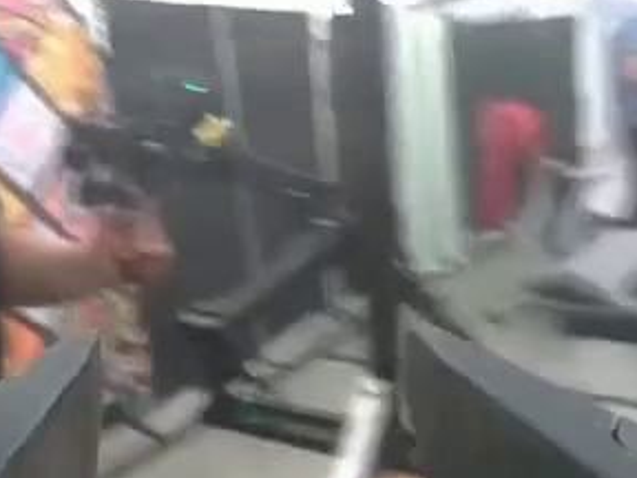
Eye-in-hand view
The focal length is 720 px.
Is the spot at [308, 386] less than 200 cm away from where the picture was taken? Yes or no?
no
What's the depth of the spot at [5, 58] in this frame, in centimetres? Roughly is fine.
217
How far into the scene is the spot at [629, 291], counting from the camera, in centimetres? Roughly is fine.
124
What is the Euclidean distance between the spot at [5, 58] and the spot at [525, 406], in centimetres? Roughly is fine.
241
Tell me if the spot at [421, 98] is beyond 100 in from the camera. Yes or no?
yes
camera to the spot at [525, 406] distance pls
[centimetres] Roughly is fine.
8
